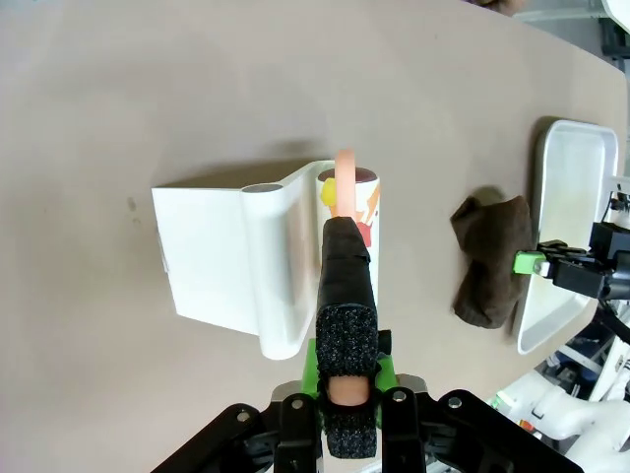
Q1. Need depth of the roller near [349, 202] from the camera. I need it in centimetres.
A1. The camera is 18.8 cm from the roller near [349, 202].

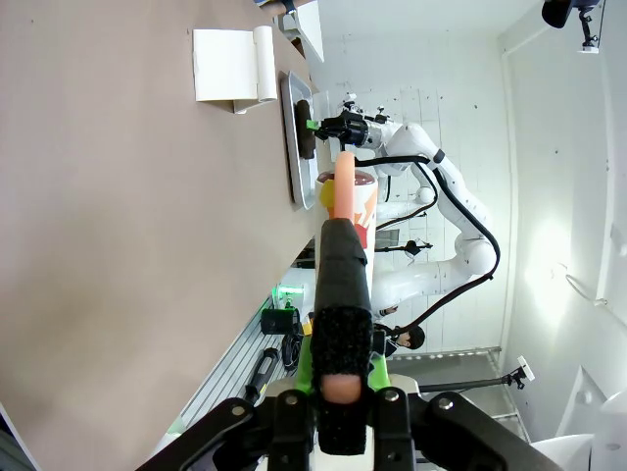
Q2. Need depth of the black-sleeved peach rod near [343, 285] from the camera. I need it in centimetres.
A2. The camera is 11.4 cm from the black-sleeved peach rod near [343, 285].

